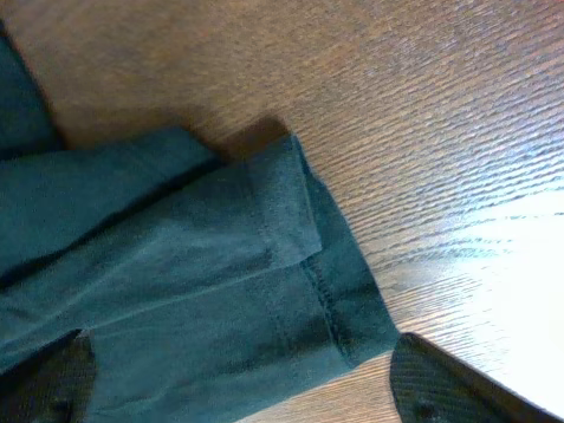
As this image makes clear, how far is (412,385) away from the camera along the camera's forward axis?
0.287 feet

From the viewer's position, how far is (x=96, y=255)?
0.173 metres

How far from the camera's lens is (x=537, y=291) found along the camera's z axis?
174mm

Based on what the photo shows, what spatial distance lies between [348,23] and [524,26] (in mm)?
61

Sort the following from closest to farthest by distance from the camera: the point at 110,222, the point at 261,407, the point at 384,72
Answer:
the point at 384,72, the point at 110,222, the point at 261,407

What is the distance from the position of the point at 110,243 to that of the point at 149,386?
0.089 metres

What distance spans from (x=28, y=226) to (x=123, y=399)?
111 mm

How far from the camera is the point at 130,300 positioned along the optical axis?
18.3 centimetres

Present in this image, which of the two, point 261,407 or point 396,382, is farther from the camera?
point 261,407

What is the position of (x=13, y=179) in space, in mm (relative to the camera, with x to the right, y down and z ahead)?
(-127, -15, 168)

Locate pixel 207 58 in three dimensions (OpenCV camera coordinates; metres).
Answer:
(-0.031, -0.064, 0.156)

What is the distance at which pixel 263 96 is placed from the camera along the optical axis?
159 millimetres

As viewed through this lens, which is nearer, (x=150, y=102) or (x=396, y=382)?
(x=396, y=382)

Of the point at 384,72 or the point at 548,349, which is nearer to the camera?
the point at 384,72

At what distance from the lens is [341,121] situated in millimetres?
160

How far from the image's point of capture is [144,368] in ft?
0.660

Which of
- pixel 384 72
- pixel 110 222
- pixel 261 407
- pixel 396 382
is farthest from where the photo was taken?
pixel 261 407

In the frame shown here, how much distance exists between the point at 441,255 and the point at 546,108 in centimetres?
6.8

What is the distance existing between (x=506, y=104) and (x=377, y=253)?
7.6 cm

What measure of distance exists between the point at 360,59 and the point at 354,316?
11.1 centimetres

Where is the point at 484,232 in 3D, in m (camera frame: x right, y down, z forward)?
(0.084, 0.009, 0.169)

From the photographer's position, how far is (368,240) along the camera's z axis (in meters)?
0.174

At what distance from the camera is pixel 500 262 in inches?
6.76
